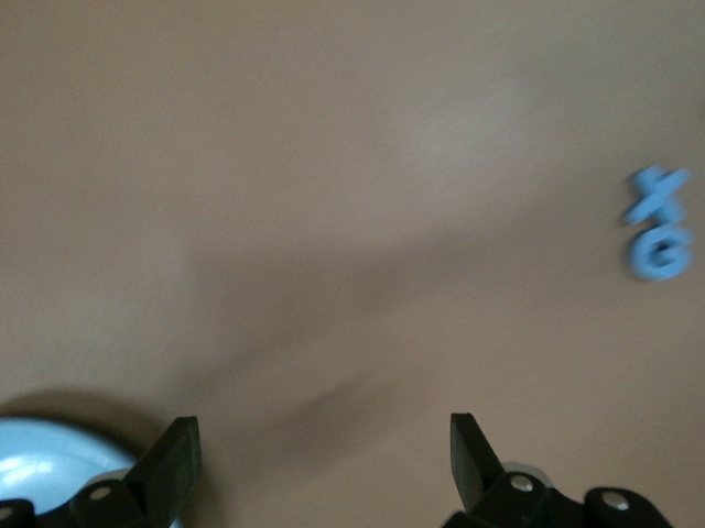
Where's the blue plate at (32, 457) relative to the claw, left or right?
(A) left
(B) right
(A)
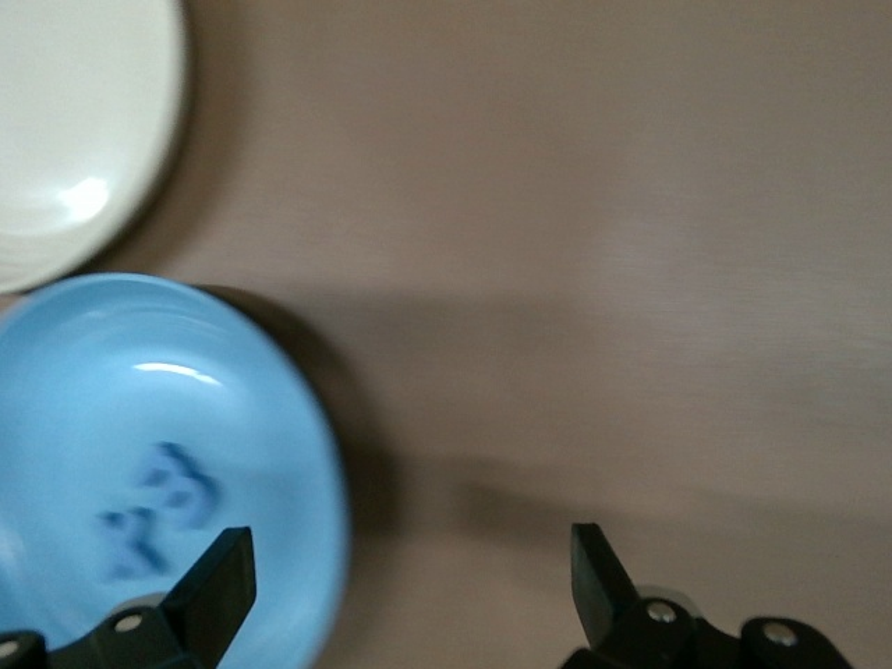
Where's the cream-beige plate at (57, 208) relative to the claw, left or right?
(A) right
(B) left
(B)
